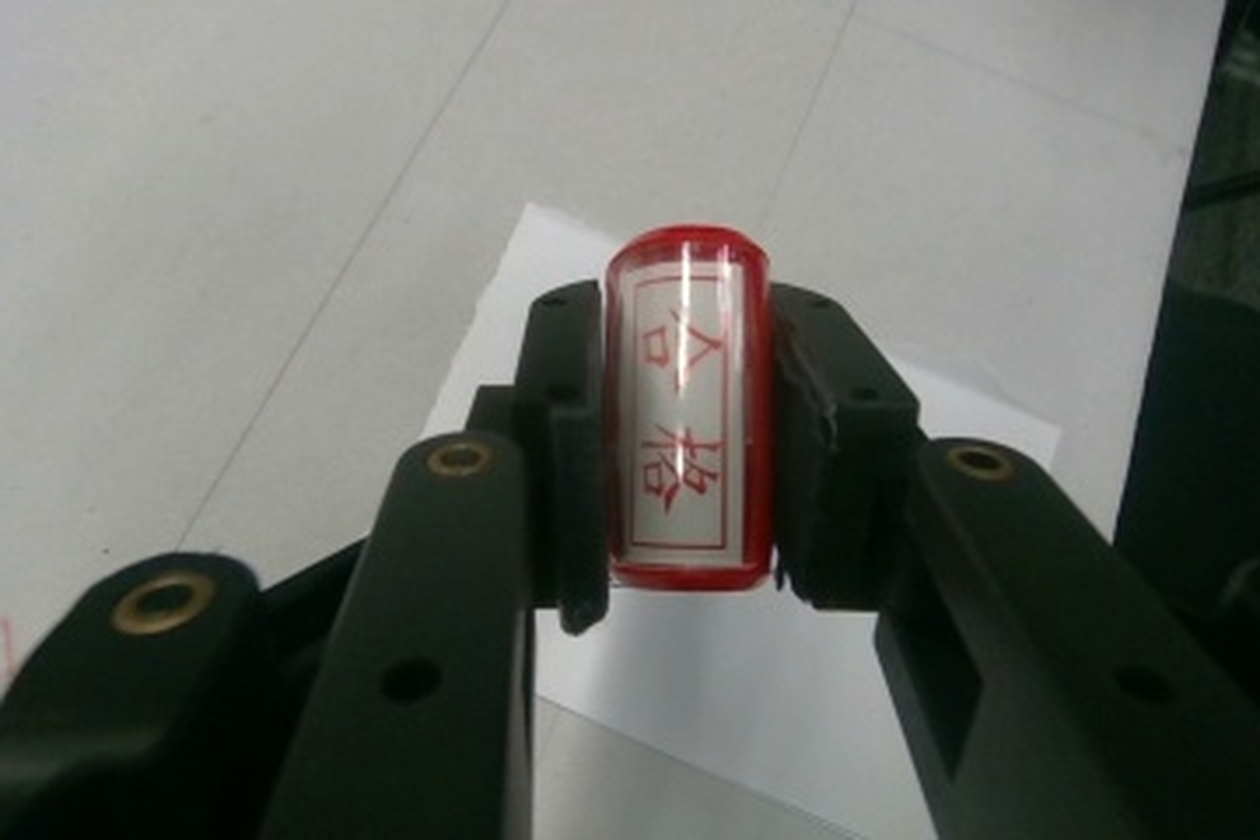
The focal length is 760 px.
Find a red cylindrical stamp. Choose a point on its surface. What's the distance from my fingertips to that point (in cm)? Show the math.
Where the fingertips would meet: pixel (660, 387), depth ≈ 10.8 cm
Red cylindrical stamp: pixel (684, 274), depth ≈ 10.1 cm
Forward = object depth - fingertip depth = 10.1 - 10.8 = -0.7 cm
Right of the fingertips ≈ 0.3 cm
Down from the fingertips ≈ -1.5 cm
Total distance = √(forward² + right² + down²) = √((-0.7)² + 0.3² + (-1.5)²) = 1.7 cm
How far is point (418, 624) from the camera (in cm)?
5.9
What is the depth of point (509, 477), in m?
0.08
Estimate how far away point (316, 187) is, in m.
0.20
